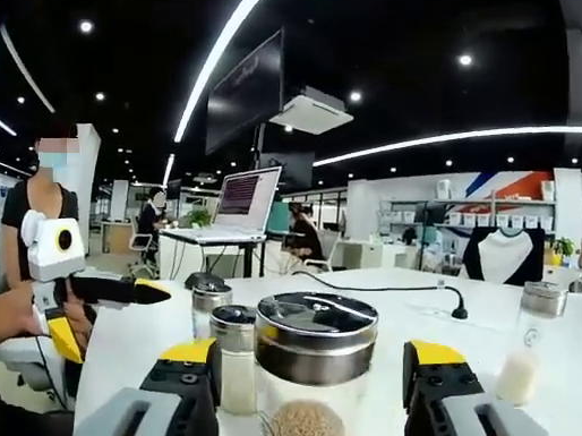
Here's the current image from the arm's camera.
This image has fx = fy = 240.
In terms of distance from the camera, does the spot at pixel column 223, row 84 exceed the spot at pixel column 439, row 254? (yes/no)
No.
depth check: the spot at pixel column 167, row 122 vs the spot at pixel column 240, row 308, which is farther
Answer in a sentence.
Between the spot at pixel column 167, row 122 and the spot at pixel column 240, row 308, the one lying at greater depth is the spot at pixel column 167, row 122.
How much further from the lens than the spot at pixel column 299, row 373 is the spot at pixel column 472, row 349? Answer in a sentence.
Relative to the camera, the spot at pixel column 472, row 349 is deeper than the spot at pixel column 299, row 373 by 16.1 cm.
depth from camera for the spot at pixel column 231, row 208
Answer in a sentence.
The spot at pixel column 231, row 208 lies at roughly 92.4 cm from the camera.
Roughly how far is the spot at pixel column 439, row 254 from the spot at pixel column 299, row 373 in the actual scene? Answer in a sentence.
Between the spot at pixel column 439, row 254 and the spot at pixel column 299, row 373, the distance is 423.4 cm.
